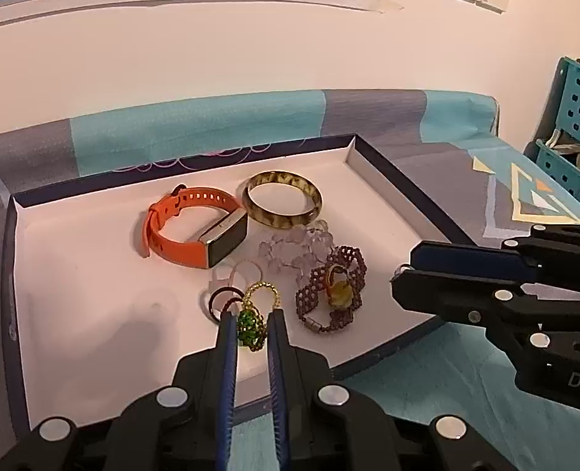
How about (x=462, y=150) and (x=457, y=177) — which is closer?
(x=457, y=177)

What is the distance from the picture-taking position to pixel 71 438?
6.0cm

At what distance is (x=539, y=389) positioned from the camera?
0.097 m

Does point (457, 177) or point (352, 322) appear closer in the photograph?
point (352, 322)

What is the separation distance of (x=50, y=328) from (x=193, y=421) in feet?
0.515

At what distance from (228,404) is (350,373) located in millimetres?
128

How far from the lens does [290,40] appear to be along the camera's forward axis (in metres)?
0.340

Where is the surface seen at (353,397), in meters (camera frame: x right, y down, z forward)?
(0.015, 0.037, 0.081)

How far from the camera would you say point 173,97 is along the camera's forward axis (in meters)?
0.317

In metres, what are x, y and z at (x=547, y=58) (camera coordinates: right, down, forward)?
(0.549, -0.356, 0.600)

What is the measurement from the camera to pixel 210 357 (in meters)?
0.096

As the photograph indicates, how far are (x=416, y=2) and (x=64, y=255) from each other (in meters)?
0.449

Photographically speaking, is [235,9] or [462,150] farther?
[462,150]

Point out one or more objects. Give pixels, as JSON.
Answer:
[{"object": "clear bead bracelet", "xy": [296, 247]}, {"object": "gold chain", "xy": [251, 324]}, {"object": "mottled bangle", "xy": [283, 205]}, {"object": "orange watch", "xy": [194, 232]}, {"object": "purple bead bracelet", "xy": [330, 292]}]

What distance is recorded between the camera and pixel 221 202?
271mm

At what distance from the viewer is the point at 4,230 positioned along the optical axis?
18.7 centimetres

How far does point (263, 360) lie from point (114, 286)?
0.100 m

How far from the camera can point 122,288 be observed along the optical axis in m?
0.214
